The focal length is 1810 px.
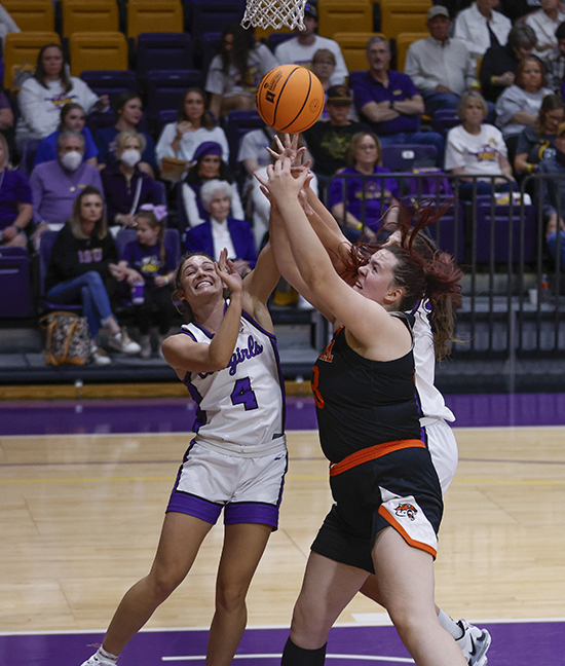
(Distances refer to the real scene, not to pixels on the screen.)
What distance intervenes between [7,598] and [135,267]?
24.4ft

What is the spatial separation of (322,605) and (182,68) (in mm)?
14477

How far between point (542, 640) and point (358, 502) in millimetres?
1855

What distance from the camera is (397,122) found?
18394 millimetres

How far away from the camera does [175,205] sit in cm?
1713

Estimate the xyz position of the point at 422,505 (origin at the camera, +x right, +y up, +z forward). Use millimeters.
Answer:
(418, -513, 5398)

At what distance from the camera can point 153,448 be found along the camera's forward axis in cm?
1233

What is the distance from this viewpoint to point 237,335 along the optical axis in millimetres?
6091

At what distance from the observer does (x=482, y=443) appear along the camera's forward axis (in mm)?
12656

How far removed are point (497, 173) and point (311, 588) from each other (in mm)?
12128

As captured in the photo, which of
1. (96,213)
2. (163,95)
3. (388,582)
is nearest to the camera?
(388,582)

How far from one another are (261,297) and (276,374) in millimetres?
299

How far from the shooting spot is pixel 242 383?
248 inches

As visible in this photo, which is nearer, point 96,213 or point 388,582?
point 388,582

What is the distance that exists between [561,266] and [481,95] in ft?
9.75

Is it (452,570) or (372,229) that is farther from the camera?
(372,229)

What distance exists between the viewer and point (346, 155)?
658 inches

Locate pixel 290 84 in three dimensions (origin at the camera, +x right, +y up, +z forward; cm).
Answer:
(3, 87, 636)

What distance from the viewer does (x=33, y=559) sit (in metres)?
8.77

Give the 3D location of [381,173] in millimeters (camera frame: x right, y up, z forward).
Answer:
(869, 1400, 15875)

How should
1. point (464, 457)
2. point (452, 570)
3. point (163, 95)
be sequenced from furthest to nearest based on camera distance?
1. point (163, 95)
2. point (464, 457)
3. point (452, 570)

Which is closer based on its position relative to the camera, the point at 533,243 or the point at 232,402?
the point at 232,402

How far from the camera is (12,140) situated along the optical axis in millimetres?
17474
